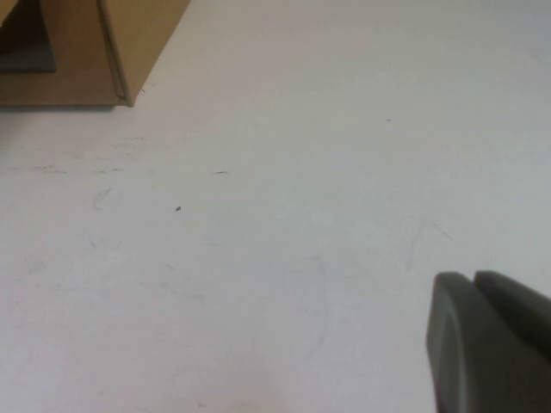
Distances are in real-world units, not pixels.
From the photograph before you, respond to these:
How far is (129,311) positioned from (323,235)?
9.0 centimetres

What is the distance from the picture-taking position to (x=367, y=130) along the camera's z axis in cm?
30.4

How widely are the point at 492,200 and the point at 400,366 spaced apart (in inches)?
4.26

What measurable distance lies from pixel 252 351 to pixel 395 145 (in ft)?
0.503

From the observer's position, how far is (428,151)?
0.286 m

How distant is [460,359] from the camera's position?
0.068 metres

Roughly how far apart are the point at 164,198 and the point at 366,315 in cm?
11.7

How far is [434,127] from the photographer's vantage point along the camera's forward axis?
0.304 m

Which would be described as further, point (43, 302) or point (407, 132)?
point (407, 132)

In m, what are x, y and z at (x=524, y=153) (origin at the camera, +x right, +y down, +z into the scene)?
(0.138, -0.032, 0.282)

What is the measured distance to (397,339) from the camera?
19.4cm

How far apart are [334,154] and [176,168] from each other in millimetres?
86

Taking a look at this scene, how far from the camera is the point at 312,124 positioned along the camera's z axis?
31.1 cm

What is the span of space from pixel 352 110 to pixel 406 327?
16.4 cm

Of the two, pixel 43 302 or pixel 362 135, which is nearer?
pixel 43 302

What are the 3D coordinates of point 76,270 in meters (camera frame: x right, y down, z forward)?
(-0.083, 0.025, 0.225)

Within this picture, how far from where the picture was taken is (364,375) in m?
0.183

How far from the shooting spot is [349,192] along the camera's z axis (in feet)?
0.853

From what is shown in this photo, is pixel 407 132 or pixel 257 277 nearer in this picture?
pixel 257 277

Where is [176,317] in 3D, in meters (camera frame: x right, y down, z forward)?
(-0.036, 0.041, 0.204)

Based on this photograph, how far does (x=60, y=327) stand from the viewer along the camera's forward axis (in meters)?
0.202
